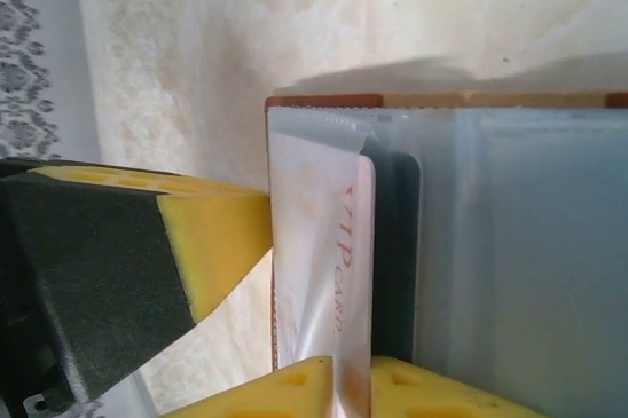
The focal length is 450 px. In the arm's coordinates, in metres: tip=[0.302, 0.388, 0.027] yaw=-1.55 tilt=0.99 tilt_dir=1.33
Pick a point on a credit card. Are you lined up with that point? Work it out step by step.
Credit card: at (327, 259)
Where the gripper would land if it went straight down: (351, 377)
Offset right in the image ≈ -0.012 m
Offset up in the image ≈ 0.022 m
Image right, in the arm's axes = (cos(yaw), sin(yaw)) = (cos(-1.55), sin(-1.55)) = (0.021, -1.000)
Image up, in the arm's axes = (-sin(yaw), cos(yaw)) = (1.000, 0.021)
Move = offset right × image right + offset up × image up = -0.012 × (0.021, -1.000) + 0.022 × (1.000, 0.021) = (0.022, 0.012) m
Goal = tip + move = (0.302, 0.388) + (0.022, 0.012) = (0.324, 0.400) m
Distance to move = √(0.022² + 0.012²) = 0.025 m
Lined up (within 0.02 m)? 0.025 ≥ 0.02, so no
